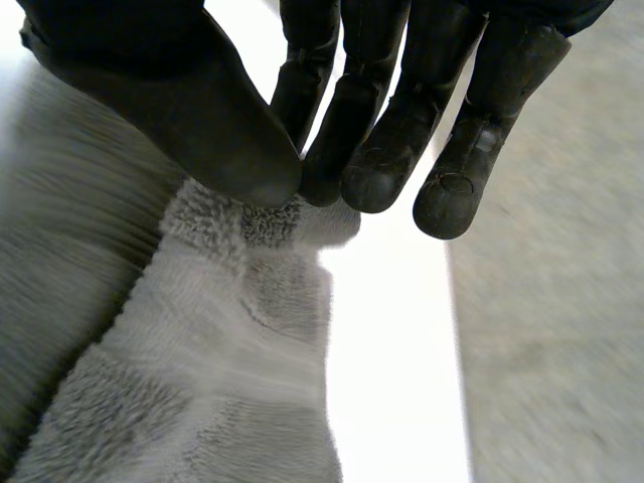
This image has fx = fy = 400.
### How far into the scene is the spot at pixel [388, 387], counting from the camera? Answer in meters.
about 0.493 m

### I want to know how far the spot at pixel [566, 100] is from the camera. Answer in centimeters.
about 62.0 cm

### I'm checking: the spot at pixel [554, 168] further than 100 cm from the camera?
no

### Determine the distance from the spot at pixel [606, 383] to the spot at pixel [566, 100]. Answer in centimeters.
about 42.6 cm

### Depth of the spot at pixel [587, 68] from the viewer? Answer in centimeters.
about 61.0 cm

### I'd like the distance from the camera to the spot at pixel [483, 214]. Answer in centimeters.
about 66.5 cm

